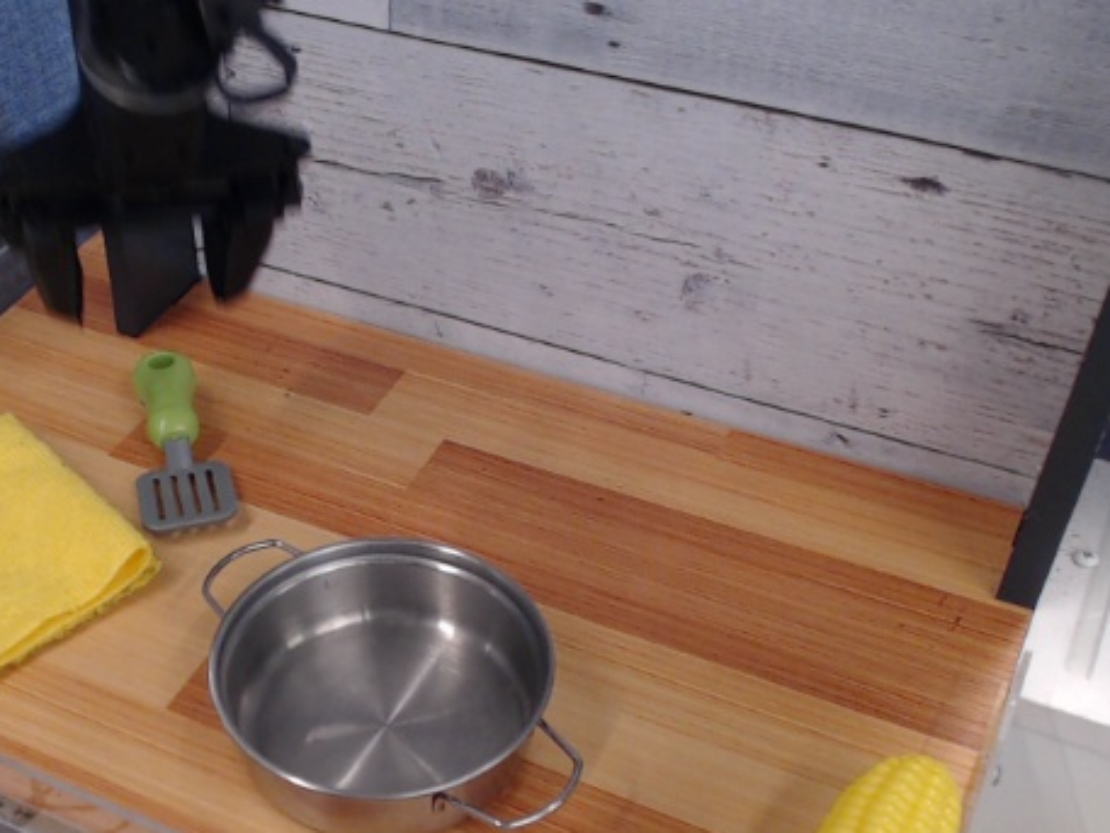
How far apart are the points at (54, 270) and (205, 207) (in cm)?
5.2
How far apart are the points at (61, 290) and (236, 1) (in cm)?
12.5
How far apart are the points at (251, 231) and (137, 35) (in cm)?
9.3
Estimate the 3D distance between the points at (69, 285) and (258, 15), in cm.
11.3
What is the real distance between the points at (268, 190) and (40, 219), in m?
0.07
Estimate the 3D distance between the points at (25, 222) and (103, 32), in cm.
7.6
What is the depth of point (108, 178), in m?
0.44
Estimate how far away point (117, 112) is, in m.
0.41
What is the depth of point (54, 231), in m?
0.45
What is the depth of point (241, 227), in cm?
47.1
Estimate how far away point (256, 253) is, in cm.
48.6
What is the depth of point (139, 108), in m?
0.40
